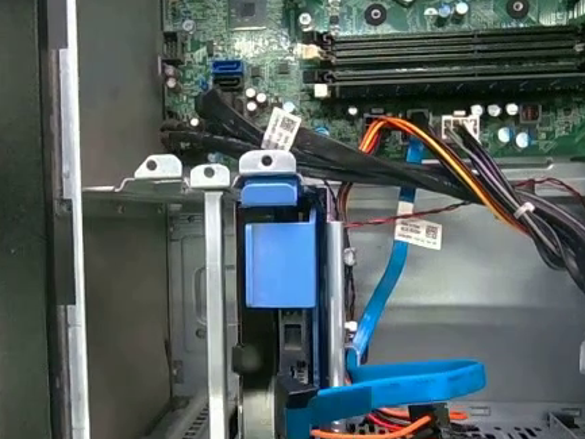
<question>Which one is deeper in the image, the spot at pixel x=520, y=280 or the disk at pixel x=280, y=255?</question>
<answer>The spot at pixel x=520, y=280</answer>
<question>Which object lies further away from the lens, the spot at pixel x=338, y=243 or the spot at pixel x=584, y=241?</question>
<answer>The spot at pixel x=584, y=241</answer>
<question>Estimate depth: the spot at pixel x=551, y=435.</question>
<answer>29.0 centimetres</answer>
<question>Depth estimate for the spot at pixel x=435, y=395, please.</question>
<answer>14.9 centimetres</answer>
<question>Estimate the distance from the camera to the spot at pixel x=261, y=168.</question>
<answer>16.4 centimetres</answer>
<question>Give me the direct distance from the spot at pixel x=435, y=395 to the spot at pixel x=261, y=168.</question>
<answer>8.3 centimetres</answer>
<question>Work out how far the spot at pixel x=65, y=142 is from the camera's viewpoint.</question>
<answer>16.0 centimetres</answer>
